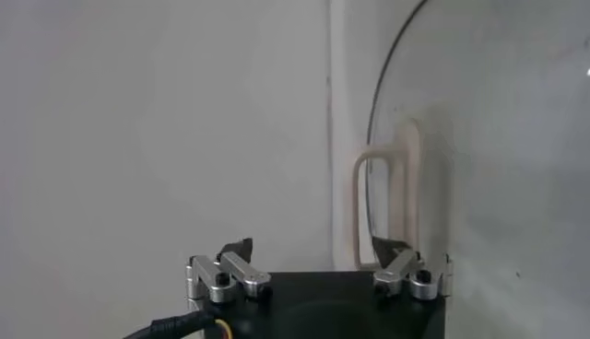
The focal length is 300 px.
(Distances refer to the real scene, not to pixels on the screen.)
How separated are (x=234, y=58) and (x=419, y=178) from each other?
37.6cm

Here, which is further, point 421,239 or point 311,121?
point 311,121

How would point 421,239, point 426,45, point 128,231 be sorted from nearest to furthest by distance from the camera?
1. point 426,45
2. point 421,239
3. point 128,231

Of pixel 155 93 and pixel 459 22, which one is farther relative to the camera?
pixel 155 93

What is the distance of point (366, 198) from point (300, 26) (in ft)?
1.044

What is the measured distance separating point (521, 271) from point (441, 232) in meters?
0.066

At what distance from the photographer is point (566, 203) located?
0.123 m

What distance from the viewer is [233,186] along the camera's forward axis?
0.534 m

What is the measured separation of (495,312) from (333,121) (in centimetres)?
39.3

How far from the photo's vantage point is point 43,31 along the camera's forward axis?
0.455 metres

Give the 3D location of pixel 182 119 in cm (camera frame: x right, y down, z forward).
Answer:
(-19.2, -8.9, 50.3)

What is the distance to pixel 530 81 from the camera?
0.136 m

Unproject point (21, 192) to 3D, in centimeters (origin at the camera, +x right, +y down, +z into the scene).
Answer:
(-45.1, 3.3, 48.9)

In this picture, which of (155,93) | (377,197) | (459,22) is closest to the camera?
(459,22)

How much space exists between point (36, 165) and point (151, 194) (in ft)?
0.600

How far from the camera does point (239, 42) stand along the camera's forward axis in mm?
494

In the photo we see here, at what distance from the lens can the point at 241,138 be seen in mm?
521

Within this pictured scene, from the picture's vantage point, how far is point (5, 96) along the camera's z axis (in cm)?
46.3

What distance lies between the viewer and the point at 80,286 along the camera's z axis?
528 millimetres

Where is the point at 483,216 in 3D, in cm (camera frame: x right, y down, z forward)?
(10.5, 2.5, 17.0)

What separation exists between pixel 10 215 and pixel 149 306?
27.3cm

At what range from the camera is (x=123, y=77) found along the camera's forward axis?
480 millimetres

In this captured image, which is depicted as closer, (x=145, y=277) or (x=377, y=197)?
(x=377, y=197)
